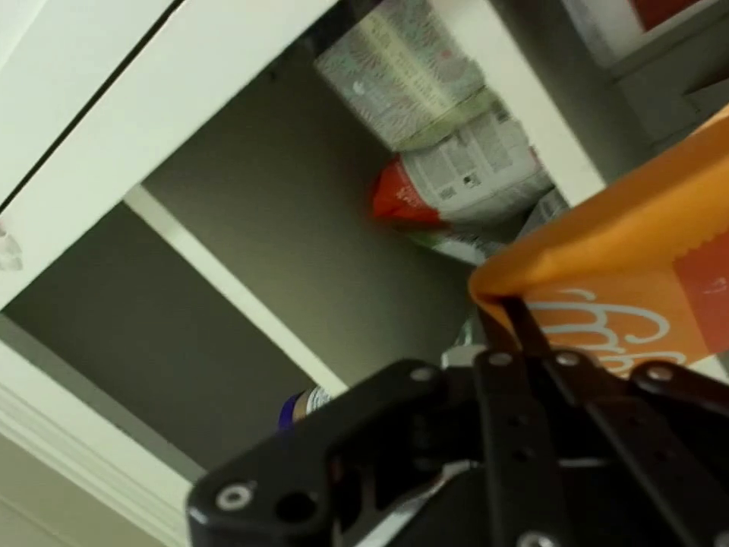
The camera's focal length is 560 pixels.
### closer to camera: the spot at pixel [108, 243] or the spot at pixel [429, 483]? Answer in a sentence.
That would be the spot at pixel [429, 483].

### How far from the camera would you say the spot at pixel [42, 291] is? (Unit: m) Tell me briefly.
Somewhere near 0.481 metres.

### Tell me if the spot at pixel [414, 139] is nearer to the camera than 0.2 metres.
nope

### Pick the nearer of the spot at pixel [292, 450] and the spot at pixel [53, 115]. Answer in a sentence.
The spot at pixel [292, 450] is in front.

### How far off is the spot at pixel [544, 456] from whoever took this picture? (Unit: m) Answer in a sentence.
It's about 0.086 metres away.

